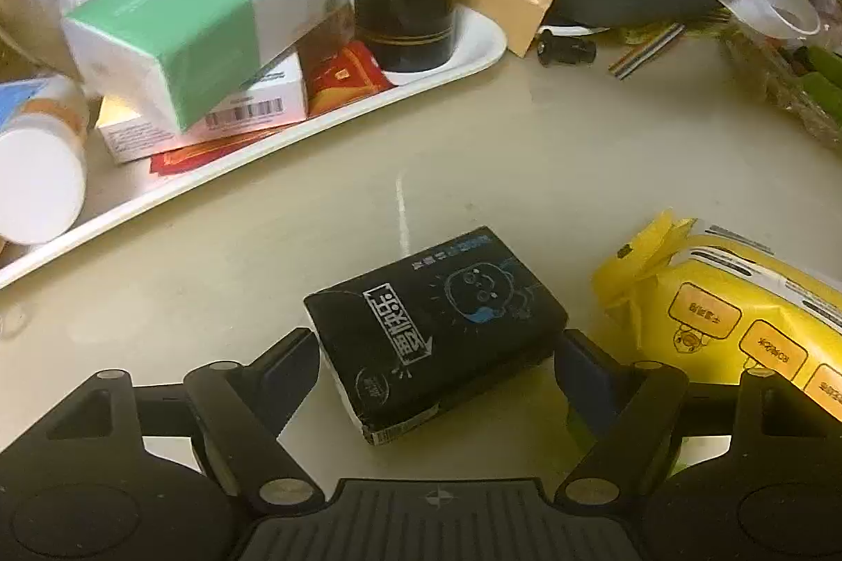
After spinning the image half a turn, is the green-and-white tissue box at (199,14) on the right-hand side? yes
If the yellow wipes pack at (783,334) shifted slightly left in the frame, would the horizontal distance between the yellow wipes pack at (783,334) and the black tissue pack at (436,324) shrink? yes
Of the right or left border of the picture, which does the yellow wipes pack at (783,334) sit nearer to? right
